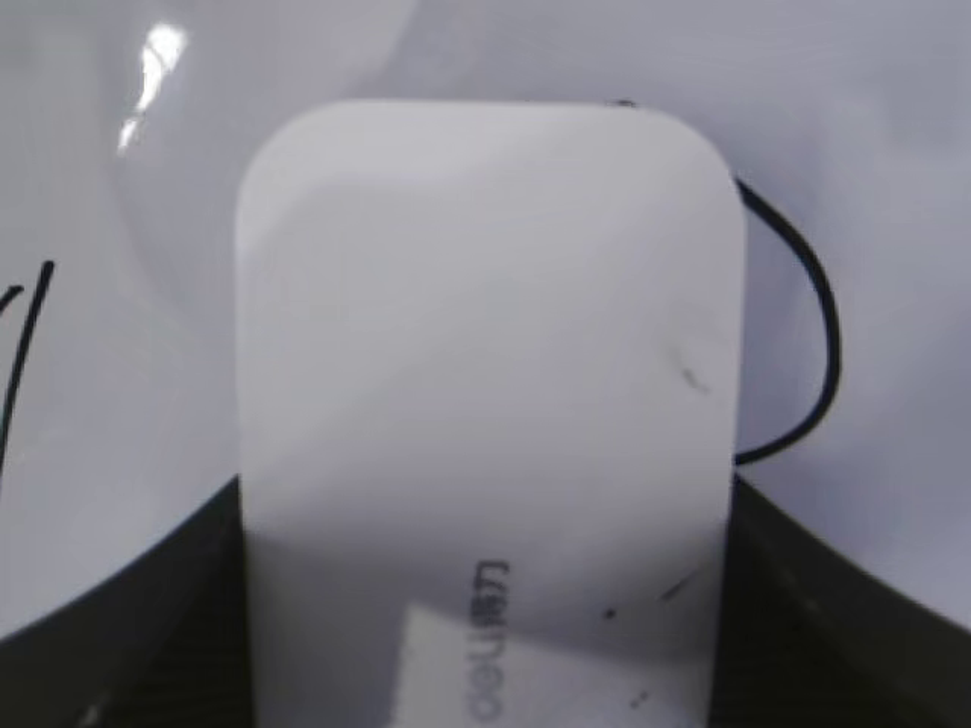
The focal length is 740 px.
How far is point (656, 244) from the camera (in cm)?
8.6
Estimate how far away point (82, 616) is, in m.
0.07
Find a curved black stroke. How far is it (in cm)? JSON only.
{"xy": [833, 342], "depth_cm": 12.3}
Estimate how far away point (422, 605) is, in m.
0.09
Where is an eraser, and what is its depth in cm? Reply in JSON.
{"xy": [486, 378], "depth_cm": 8.8}
